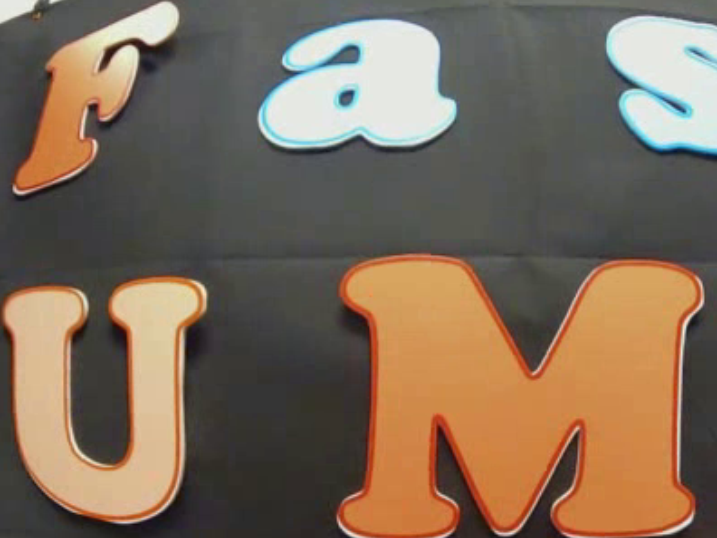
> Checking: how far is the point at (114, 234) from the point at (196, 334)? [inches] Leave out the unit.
8
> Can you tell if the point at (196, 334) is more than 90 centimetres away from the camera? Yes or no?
no
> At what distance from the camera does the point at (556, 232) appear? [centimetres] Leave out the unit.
62
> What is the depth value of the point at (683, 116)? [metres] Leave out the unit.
0.65
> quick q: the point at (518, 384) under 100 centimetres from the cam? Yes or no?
yes
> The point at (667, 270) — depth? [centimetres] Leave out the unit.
57
